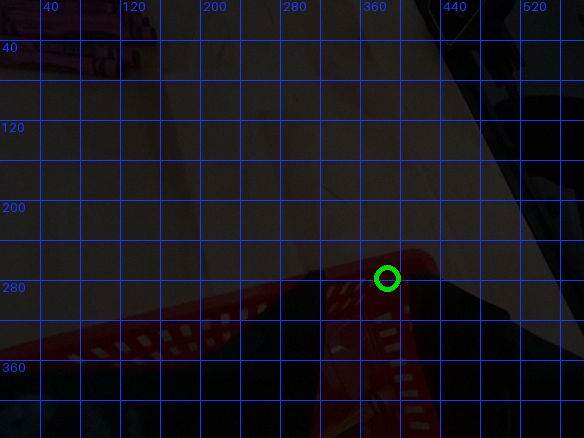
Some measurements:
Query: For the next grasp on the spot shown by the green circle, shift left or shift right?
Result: right
